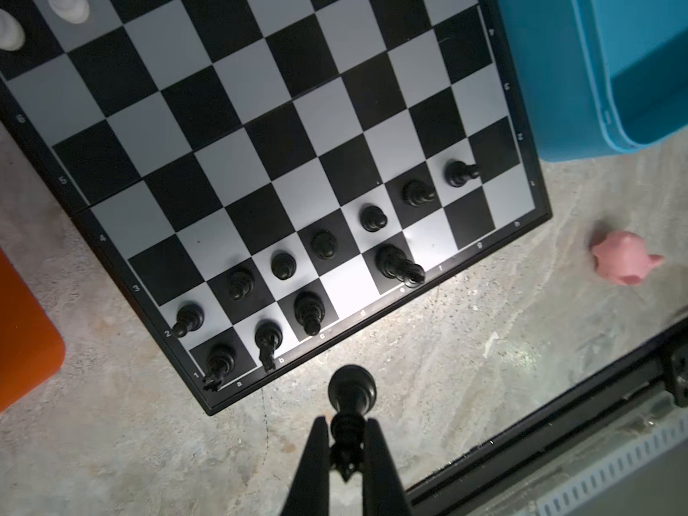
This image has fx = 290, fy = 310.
The board @ (x=248, y=112) sits 17cm from the camera.
In camera coordinates, the point at (x=432, y=216) has a depth of 20cm.
The range from the camera to the point at (x=154, y=184) is 16cm.
From the viewpoint of this photo, the point at (x=371, y=476) is 7cm away.
The distance separating the board @ (x=248, y=112) and the point at (x=107, y=289) is roughly 14cm.
